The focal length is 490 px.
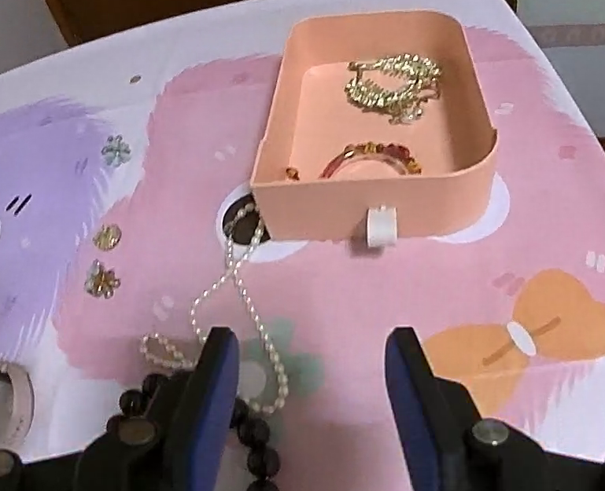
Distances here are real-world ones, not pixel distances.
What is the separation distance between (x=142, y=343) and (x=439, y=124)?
234mm

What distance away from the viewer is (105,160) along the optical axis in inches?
14.18

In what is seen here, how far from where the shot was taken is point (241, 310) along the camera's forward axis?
10.24 inches

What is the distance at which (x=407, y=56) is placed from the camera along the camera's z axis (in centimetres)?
35.1

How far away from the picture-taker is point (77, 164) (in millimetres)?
366

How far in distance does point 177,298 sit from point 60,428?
106 millimetres

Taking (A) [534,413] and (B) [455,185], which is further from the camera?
(B) [455,185]

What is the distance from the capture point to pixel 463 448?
0.242ft

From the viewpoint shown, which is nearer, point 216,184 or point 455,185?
point 455,185

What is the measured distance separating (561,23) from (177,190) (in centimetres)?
89.4

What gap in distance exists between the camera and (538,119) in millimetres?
298

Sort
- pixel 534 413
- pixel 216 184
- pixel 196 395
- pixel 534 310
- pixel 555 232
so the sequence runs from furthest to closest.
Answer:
pixel 216 184 > pixel 555 232 > pixel 534 310 > pixel 534 413 > pixel 196 395

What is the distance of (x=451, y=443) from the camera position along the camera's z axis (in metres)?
0.07

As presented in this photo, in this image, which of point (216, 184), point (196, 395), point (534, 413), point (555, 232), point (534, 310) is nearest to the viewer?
point (196, 395)

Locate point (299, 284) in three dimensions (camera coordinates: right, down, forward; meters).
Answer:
(-0.002, 0.021, 0.262)

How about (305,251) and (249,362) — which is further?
(305,251)

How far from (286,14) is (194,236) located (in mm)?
269

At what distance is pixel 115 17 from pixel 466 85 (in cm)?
150.3

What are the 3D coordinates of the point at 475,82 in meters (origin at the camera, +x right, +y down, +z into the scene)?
(0.105, -0.098, 0.267)

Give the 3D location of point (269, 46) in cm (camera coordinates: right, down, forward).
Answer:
(-3.0, -17.9, 40.9)

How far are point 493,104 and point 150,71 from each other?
312mm

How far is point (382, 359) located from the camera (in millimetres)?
230

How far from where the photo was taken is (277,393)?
229 millimetres
